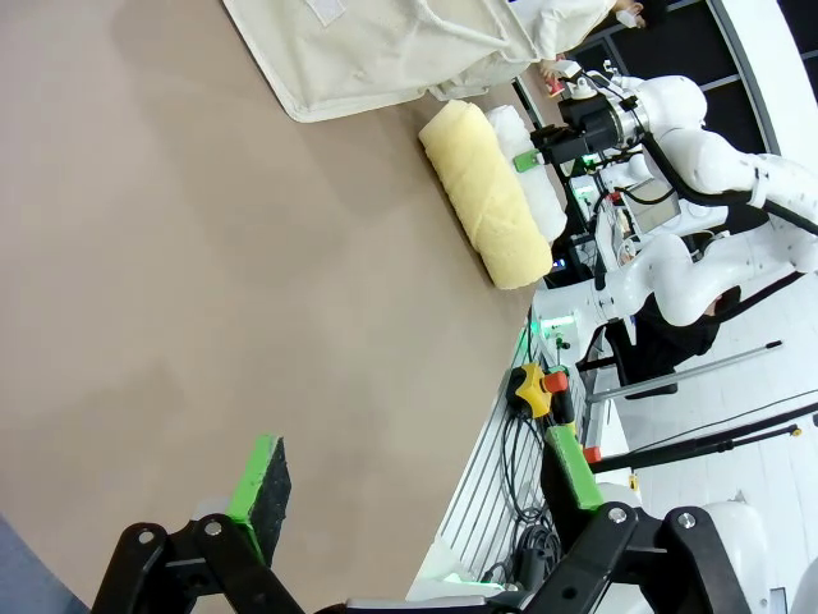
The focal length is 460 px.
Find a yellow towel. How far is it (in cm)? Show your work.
Position in the image: (483, 191)
Opposite edges: (443, 109), (531, 283)
Size in pixels = √((531 − 443)² + (283 − 109)²) = 195 px
Physical size ≈ 21.7 cm
Distance from the camera = focal length × physical size / size in pixels = 460 × 21.7 / 195 = 51.2 cm
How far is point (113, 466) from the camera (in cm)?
17.0
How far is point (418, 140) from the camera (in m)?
0.503
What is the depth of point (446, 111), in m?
0.462
